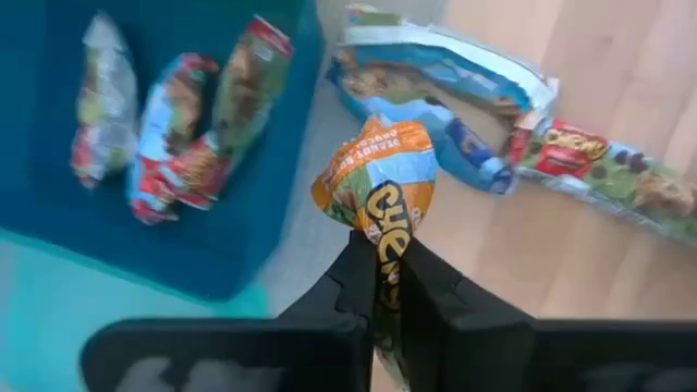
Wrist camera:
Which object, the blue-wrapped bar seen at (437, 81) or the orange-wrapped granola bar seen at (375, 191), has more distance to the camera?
The blue-wrapped bar
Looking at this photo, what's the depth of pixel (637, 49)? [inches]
7.8 in
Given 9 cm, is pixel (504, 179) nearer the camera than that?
No
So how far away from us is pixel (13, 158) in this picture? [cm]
28.0 cm
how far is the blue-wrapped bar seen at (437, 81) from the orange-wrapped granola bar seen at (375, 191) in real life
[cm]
14.2 cm
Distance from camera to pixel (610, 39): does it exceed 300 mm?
No
